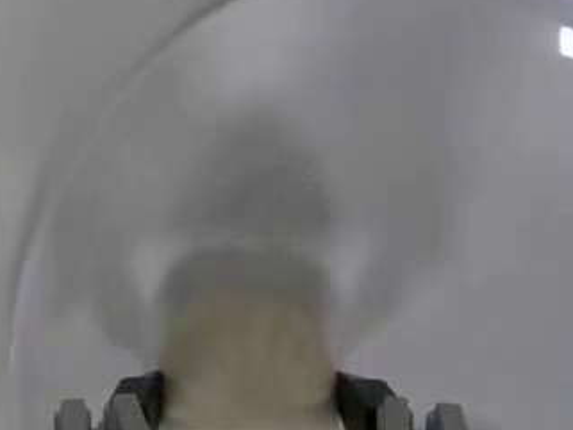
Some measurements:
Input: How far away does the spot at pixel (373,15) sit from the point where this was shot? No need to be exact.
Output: 24 centimeters
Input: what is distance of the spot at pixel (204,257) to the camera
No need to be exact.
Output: 24 centimeters
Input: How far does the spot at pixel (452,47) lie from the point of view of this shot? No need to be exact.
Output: 25 centimeters
